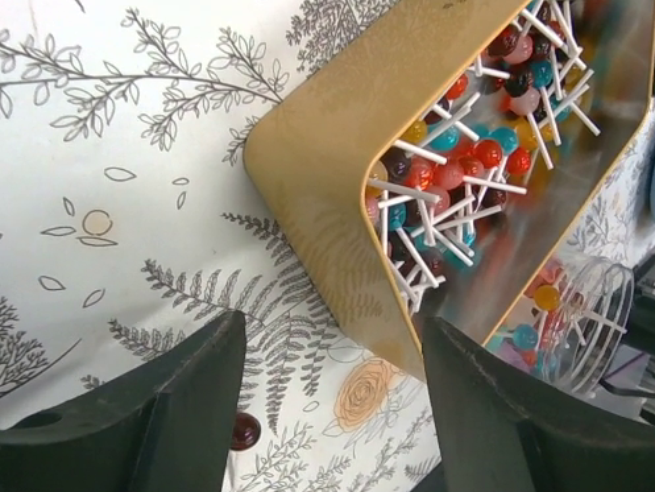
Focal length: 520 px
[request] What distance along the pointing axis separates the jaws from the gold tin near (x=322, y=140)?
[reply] 0.033 m
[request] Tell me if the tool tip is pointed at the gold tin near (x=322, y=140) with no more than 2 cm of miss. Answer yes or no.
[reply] no
